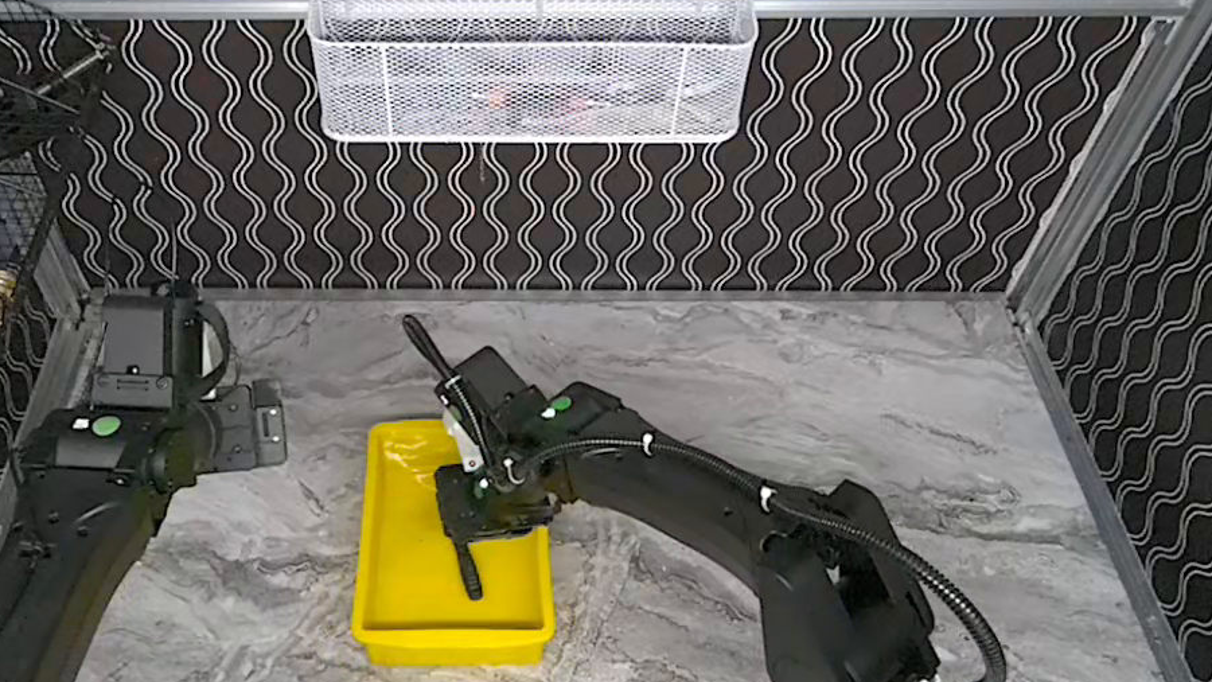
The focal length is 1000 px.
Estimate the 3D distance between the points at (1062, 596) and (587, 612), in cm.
46.6
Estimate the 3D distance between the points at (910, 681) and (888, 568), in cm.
7.7
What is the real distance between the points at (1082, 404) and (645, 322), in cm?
51.0
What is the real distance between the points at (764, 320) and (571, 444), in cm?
59.4
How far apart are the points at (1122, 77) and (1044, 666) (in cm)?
60.4
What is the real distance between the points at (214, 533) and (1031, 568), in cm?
82.1
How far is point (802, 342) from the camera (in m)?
1.184
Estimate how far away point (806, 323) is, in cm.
119.9
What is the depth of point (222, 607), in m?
0.974
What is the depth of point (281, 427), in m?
0.776
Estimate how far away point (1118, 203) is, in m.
1.096
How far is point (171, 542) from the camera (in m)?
1.019
